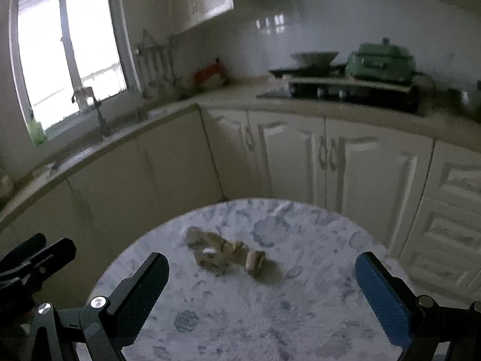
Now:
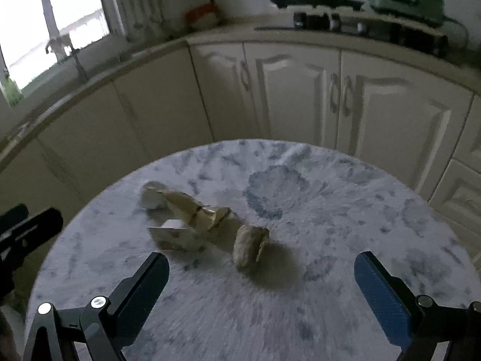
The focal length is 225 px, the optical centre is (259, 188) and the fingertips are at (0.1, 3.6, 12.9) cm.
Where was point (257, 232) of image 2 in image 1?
[259, 253]
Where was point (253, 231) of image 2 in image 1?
[256, 252]
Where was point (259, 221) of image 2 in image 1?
[260, 248]
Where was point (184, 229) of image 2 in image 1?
[216, 253]
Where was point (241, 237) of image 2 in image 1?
[250, 256]
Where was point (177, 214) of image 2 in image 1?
[212, 245]
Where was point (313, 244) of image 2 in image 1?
[291, 260]
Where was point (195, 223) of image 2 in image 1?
[223, 250]
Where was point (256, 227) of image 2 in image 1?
[258, 251]
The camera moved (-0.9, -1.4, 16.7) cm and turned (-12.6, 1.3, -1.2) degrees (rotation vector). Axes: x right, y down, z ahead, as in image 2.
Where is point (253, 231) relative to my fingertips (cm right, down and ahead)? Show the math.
Same point in image 1: (256, 252)
Lens distortion: too large to triangulate
Depth by eye: about 19.5 cm
Right of the camera = (x - centre x) * depth / focal length = (253 - 259) * 19.5 / 225 = -0.5 cm
Down from the camera = (y - centre y) * depth / focal length = (231 - 188) * 19.5 / 225 = 3.7 cm
From the fingertips = (right, down, depth) - fingertips = (-0.5, 3.7, 19.5) - (0.1, 3.6, 12.9) = (-0.6, 0.1, 6.6) cm
Would closing now pinch that exact spot? no
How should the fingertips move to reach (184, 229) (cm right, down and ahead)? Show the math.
Same point in image 1: (216, 253)
Lens distortion: small
Corrected for the turn = (216, 253) rotated by (12.6, -1.3, 1.2) degrees = (212, 201)
Parallax in x = 212 - 184 = 28 px
Pixels from centre = 212 - 259 = -47 px
Depth = (focal length * move right - pixels from centre * move ahead) / parallax = (225 * (-0.9) - (-47) * 16.7) / 28 = (-202.5 - (-784.9)) / 28 = 582.4 / 28 = 20.8 cm
Right of the camera: about -7.4 cm
Down from the camera: about 4.0 cm
From the fingertips = (right, down, depth) - fingertips = (-7.4, 4.0, 20.8) - (0.1, 3.6, 12.9) = (-7.5, 0.4, 7.9) cm
Would closing now pinch that exact spot? no
